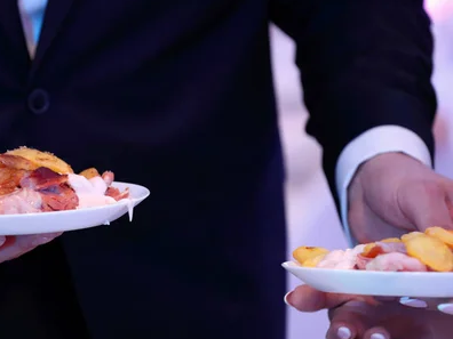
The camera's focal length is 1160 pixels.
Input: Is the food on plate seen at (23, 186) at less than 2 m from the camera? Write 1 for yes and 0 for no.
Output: 1
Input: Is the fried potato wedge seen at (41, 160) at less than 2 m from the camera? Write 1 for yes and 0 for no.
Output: 1
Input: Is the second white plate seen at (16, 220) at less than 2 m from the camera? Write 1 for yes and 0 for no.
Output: 1
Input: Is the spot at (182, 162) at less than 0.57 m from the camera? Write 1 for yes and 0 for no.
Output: 0
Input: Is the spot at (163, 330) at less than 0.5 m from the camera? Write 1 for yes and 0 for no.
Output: 0
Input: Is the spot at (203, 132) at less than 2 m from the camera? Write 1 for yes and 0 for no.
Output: 1
